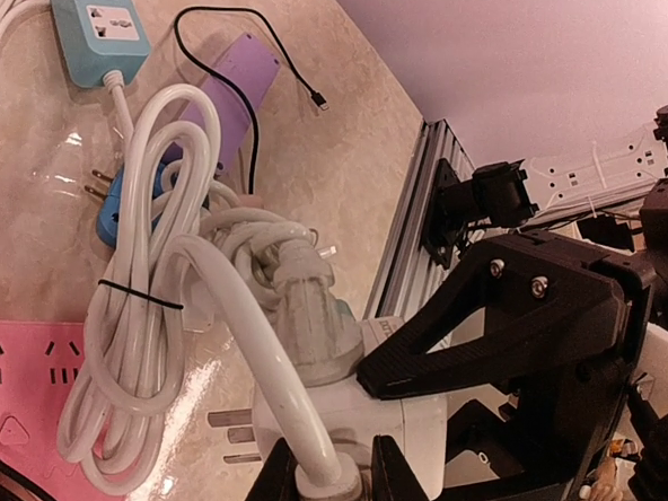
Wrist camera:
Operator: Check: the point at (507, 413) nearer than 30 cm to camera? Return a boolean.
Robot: true
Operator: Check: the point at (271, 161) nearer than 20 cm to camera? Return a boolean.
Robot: false
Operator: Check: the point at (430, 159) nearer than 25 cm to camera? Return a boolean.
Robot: false
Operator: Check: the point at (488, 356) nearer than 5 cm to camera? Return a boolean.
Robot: false
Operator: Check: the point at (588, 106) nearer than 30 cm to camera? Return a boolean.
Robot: false
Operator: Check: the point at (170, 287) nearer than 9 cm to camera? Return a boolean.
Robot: false
